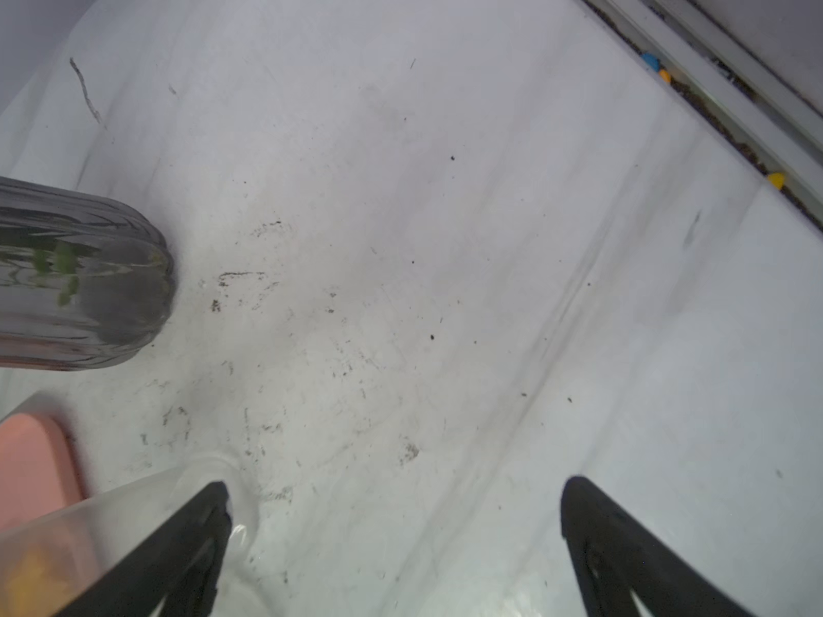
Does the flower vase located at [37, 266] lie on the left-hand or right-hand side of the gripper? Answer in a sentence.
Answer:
For the flower vase located at [37, 266], it's left.
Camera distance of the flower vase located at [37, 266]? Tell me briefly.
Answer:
Roughly 165 mm.
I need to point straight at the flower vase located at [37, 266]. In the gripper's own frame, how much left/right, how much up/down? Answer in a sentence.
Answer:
Go 170 mm left and 28 mm up.
